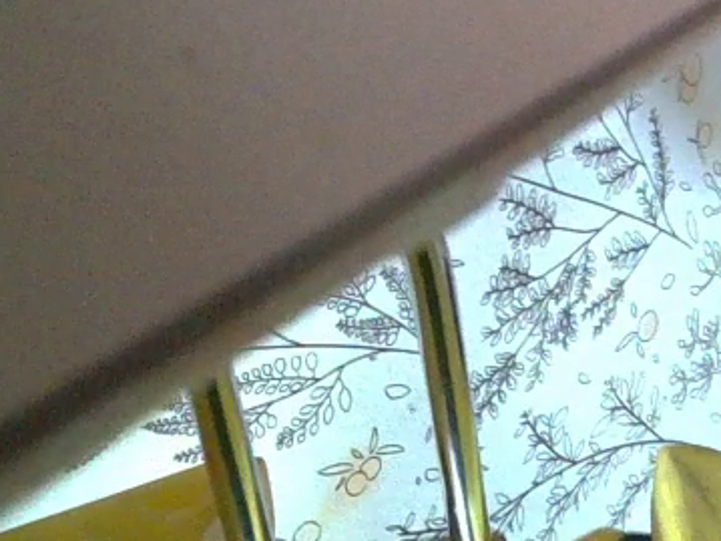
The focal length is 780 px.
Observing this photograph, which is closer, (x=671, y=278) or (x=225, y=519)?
(x=225, y=519)

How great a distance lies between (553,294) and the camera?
0.179 metres

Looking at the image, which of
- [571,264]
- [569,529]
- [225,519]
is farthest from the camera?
[569,529]

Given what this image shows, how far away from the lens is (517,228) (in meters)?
0.167

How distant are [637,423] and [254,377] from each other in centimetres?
12.4

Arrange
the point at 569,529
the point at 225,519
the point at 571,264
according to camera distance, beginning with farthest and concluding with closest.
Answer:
1. the point at 569,529
2. the point at 571,264
3. the point at 225,519

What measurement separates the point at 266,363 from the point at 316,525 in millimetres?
36

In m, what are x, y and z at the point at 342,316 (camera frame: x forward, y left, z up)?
(0.143, 0.003, -0.008)

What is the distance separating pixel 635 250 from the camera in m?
0.195

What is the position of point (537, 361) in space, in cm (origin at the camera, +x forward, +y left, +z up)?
(18.0, -4.1, -2.1)

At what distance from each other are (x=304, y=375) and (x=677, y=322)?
0.407 ft

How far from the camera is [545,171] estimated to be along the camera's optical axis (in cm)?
16.8

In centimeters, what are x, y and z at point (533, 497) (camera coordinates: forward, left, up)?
(19.0, -4.2, -5.5)

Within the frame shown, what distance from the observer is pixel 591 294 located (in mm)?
187

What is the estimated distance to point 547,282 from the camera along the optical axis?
17.6 cm

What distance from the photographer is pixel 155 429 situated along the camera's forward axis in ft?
0.415

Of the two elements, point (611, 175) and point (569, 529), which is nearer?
point (611, 175)

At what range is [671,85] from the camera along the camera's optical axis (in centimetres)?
19.1

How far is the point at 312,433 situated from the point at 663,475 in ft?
0.232

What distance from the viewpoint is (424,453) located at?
16.4cm

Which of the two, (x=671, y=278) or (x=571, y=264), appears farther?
(x=671, y=278)

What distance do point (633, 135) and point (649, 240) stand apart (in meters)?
0.030
